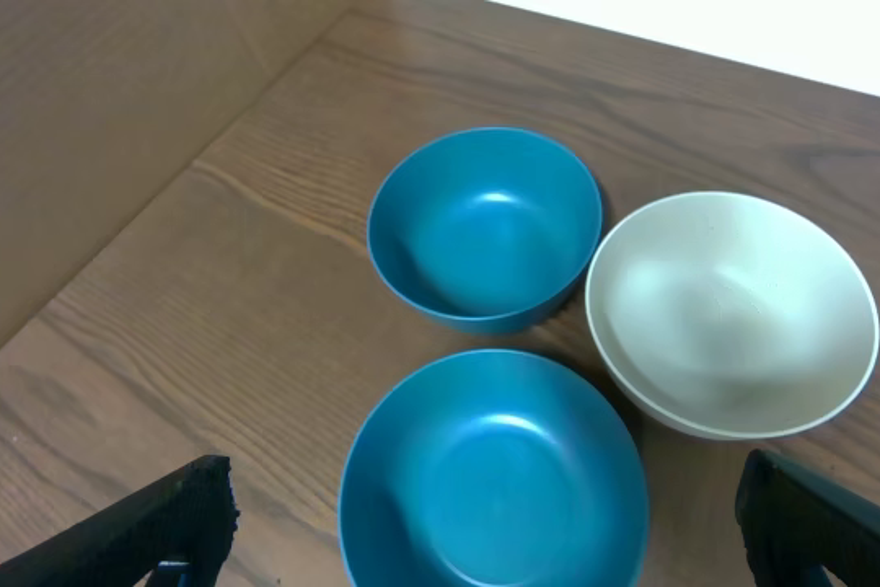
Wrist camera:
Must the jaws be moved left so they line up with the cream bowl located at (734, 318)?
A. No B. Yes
A
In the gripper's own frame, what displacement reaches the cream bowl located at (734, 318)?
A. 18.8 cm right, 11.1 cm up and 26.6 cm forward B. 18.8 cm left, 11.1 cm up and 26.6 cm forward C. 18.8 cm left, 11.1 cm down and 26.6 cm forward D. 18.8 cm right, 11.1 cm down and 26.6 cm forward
D
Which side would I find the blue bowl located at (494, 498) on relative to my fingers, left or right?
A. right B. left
A
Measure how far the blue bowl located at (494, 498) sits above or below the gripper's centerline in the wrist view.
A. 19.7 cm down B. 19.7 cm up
A
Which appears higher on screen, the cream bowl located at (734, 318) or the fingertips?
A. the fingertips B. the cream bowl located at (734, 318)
B
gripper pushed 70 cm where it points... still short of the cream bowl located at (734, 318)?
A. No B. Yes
A
